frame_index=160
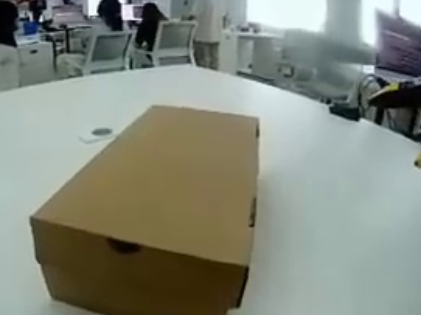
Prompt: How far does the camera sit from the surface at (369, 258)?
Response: Around 342 mm

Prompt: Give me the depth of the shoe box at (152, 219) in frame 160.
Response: Around 221 mm

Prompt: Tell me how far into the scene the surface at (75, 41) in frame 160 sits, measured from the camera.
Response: Around 2623 mm

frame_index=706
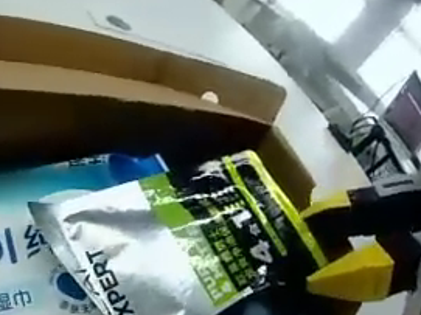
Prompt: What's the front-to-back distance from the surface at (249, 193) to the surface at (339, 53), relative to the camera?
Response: Around 4112 mm

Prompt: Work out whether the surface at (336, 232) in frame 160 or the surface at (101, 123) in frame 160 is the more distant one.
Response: The surface at (101, 123) in frame 160

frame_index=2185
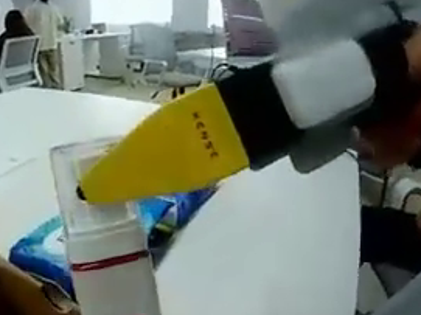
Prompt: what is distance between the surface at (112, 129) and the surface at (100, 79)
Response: Around 4052 mm

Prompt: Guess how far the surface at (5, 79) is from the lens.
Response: Around 2376 mm

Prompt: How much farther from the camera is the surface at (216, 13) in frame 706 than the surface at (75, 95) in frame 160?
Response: 168 mm

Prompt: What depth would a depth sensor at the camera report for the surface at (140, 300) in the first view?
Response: Around 218 mm

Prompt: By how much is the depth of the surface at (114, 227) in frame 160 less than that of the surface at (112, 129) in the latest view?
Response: 505 mm

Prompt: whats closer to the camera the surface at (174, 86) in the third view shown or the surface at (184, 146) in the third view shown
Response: The surface at (184, 146) in the third view shown

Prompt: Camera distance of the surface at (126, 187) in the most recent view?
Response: Around 86 mm

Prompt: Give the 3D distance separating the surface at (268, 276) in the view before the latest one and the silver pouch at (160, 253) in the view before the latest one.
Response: Around 64 mm

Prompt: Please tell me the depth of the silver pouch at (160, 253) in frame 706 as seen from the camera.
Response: Around 134 mm

